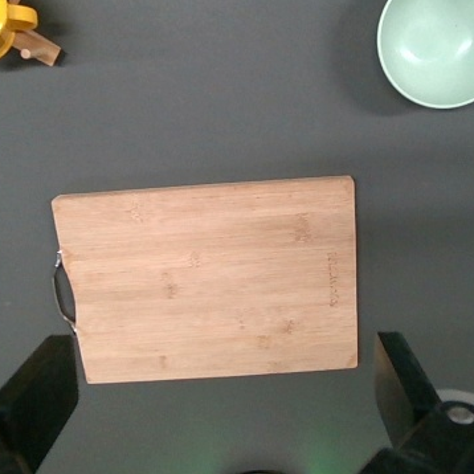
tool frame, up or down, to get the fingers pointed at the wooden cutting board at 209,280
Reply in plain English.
In the end effector's frame, the vertical direction toward the wooden cutting board at 209,280 is down.

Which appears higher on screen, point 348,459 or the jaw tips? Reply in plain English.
In the photo, the jaw tips appear higher than point 348,459.

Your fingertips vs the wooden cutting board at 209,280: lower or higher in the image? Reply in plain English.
The fingertips are lower in the image.

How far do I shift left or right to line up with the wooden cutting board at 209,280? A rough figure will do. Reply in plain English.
Taken left-right from the claw, the wooden cutting board at 209,280 is located 47 mm left.

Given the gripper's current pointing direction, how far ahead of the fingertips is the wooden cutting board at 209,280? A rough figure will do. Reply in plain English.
To be level with the wooden cutting board at 209,280, the gripper must still advance 412 mm.

